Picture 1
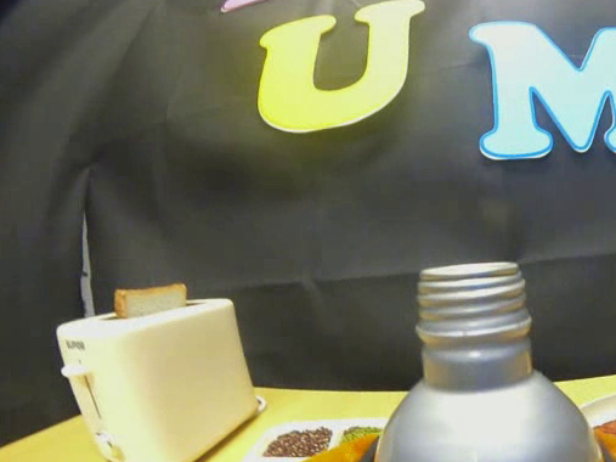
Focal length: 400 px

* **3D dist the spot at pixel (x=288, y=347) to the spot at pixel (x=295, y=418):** 0.179 metres
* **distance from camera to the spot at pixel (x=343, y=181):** 0.586 metres
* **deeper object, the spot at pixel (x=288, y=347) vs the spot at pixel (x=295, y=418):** the spot at pixel (x=288, y=347)
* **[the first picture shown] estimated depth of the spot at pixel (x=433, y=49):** 0.565 metres
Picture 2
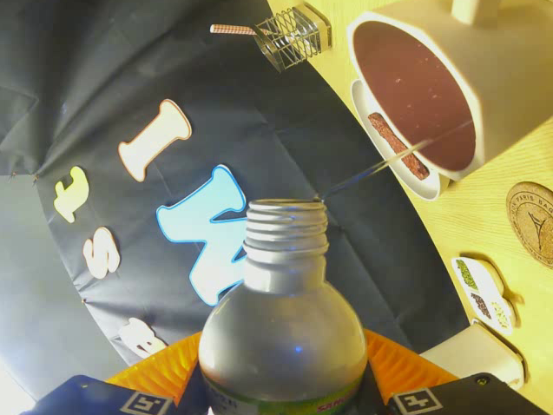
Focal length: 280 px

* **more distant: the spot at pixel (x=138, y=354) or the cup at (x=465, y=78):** the spot at pixel (x=138, y=354)
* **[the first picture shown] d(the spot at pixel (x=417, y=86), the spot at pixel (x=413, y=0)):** 0.231 metres
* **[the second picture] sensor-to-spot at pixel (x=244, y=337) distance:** 0.086 metres
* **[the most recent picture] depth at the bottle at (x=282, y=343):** 0.083 metres
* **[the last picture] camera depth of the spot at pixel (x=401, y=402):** 0.060 metres
